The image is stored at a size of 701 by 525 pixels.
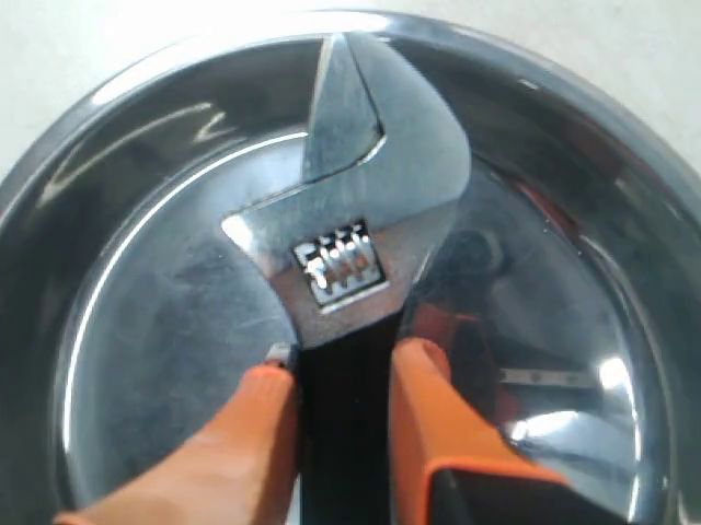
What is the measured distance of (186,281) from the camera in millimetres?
188

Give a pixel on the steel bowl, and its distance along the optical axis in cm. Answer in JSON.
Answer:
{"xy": [131, 284], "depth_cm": 19.2}

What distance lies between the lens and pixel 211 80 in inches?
6.25

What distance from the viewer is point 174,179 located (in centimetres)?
18.7

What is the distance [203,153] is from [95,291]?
2.48 inches

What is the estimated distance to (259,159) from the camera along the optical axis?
185 millimetres

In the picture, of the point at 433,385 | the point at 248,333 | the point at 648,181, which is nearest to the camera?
the point at 433,385

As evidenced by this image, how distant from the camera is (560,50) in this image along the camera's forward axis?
177 mm

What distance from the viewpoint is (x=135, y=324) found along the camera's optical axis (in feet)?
0.625

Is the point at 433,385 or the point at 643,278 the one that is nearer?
the point at 433,385

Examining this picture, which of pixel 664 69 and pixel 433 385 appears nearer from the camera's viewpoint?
pixel 433 385

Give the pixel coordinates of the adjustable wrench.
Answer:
(356, 208)

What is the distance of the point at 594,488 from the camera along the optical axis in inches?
6.04

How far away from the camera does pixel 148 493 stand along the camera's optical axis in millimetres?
63

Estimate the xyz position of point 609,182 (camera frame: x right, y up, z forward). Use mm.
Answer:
(68, 15, 142)

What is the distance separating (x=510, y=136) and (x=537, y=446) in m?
0.088

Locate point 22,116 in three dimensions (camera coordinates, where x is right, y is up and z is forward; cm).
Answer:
(-12.7, 4.8, 21.3)

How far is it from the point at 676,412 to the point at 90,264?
0.611 ft
